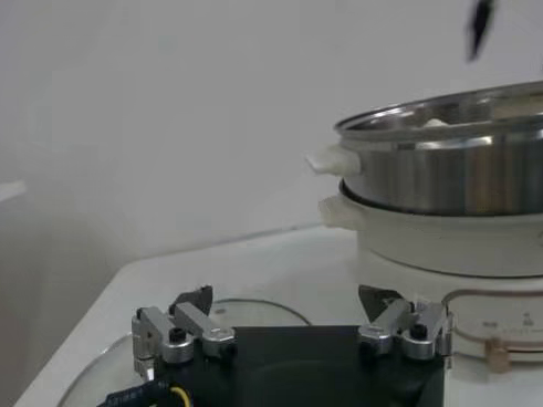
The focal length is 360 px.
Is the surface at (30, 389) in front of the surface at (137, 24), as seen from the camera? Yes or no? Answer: Yes.
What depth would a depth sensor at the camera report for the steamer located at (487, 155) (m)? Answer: 0.269 metres.
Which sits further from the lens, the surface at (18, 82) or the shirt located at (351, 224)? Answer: Shirt not found.
